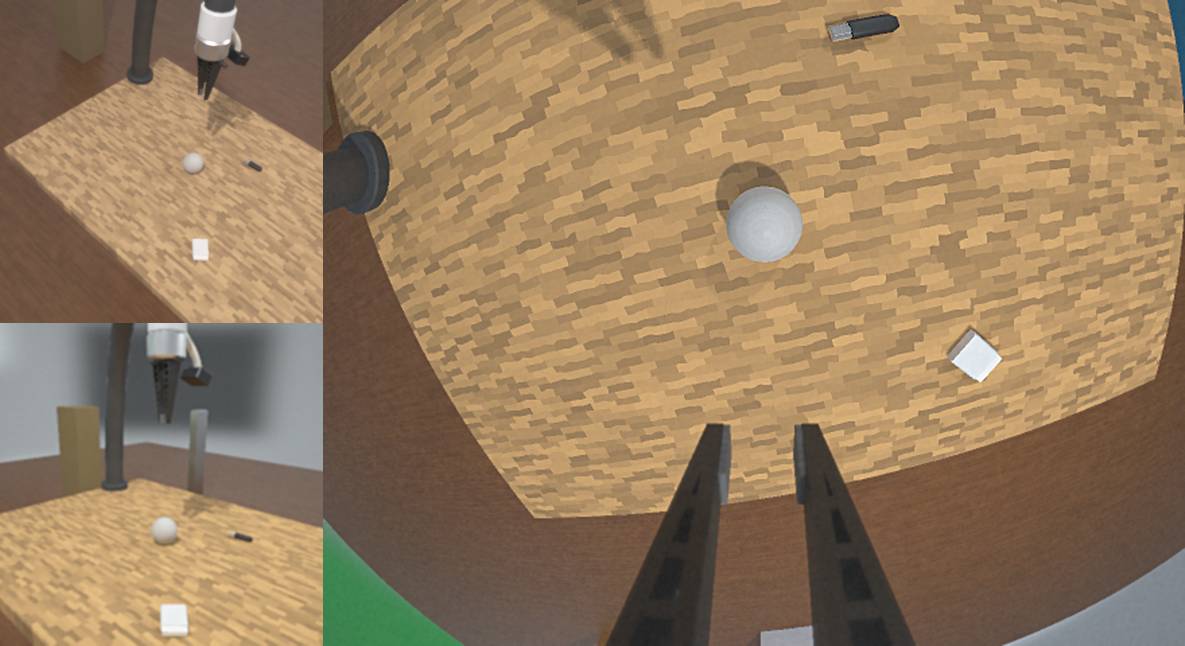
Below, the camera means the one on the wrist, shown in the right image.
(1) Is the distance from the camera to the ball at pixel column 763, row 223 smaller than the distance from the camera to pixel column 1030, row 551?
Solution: Yes
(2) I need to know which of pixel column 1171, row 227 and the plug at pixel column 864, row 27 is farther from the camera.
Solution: Pixel column 1171, row 227
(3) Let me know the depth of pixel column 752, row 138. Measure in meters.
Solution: 0.304m
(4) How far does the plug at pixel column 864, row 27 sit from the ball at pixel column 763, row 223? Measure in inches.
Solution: 6.8in
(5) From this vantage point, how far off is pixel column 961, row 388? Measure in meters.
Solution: 0.407m
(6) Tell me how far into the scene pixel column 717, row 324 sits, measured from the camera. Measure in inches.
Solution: 14.7in
